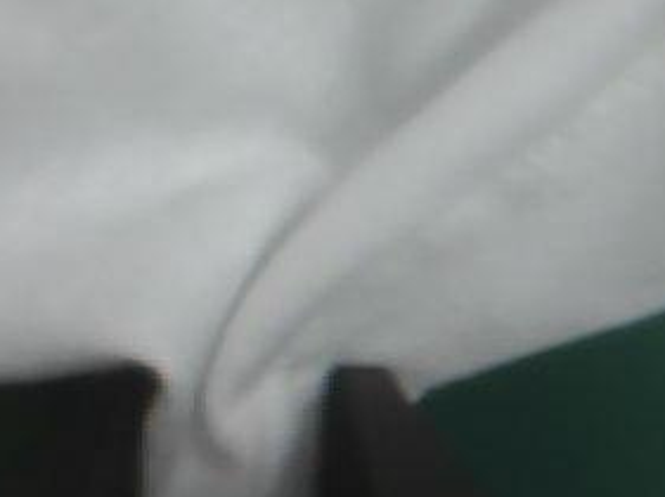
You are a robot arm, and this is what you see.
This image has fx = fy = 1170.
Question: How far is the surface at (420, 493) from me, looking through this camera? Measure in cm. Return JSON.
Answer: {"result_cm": 9.3}

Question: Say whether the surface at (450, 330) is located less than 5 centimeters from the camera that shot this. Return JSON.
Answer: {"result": false}

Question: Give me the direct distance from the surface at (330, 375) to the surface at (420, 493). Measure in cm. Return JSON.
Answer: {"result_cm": 2.4}

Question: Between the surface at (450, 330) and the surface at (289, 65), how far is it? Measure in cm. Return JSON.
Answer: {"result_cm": 3.2}

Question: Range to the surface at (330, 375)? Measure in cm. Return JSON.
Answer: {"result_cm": 11.6}

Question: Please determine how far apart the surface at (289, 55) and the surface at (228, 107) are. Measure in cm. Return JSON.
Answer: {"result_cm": 0.7}

